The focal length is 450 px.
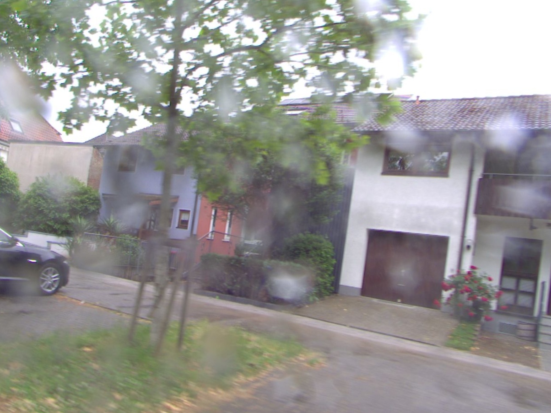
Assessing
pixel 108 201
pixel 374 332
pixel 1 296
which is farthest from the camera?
pixel 108 201

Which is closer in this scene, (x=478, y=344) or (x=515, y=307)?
(x=478, y=344)

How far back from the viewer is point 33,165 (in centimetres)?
2734

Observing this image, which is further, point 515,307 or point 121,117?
point 515,307

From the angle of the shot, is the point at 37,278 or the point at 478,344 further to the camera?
the point at 478,344

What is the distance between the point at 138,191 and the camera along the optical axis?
2291cm

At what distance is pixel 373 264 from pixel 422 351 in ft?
19.7

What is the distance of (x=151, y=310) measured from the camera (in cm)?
866

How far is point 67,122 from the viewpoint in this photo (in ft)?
20.9

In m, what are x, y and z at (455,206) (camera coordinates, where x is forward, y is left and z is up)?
(13.76, -5.22, -0.03)

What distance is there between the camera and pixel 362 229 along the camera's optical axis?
14904 mm

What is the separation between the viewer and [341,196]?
524 inches

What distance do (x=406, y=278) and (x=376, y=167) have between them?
11.6ft

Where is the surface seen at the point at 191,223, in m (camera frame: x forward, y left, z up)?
(21.06, 3.95, -0.77)

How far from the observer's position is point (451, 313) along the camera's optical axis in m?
13.3

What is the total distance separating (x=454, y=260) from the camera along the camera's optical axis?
1352 cm

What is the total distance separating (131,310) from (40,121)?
36517 millimetres

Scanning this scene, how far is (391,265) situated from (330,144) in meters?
9.73

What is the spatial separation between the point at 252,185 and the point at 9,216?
17.2 meters

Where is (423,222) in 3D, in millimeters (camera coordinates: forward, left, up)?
(14081, -4430, -500)

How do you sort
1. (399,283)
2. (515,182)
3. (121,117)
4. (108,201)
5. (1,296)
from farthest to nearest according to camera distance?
(108,201) > (399,283) > (515,182) > (1,296) > (121,117)

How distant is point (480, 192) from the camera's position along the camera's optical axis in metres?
13.4

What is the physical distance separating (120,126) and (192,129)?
1.11 metres
